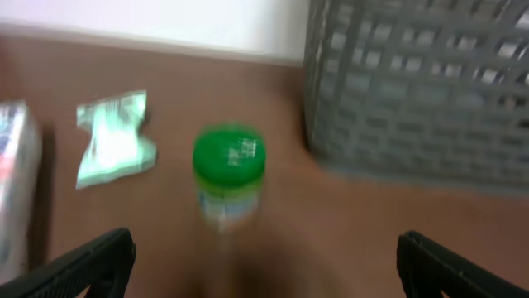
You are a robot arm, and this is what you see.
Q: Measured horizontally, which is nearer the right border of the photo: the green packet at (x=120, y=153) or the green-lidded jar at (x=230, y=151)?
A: the green-lidded jar
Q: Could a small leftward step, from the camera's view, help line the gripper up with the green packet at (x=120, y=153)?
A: yes
